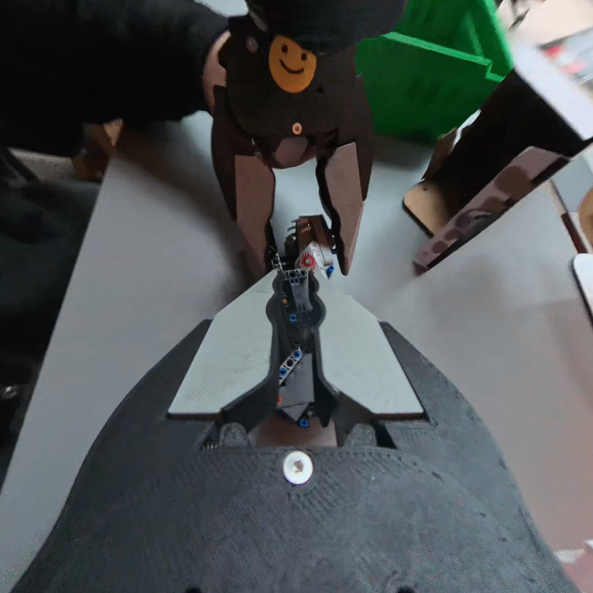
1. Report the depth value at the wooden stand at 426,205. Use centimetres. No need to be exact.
32 cm
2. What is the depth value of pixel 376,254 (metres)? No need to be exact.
0.28 m
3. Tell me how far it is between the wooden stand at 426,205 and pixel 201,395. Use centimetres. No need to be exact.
34 cm
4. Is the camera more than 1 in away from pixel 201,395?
Yes
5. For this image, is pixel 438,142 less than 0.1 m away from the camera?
No
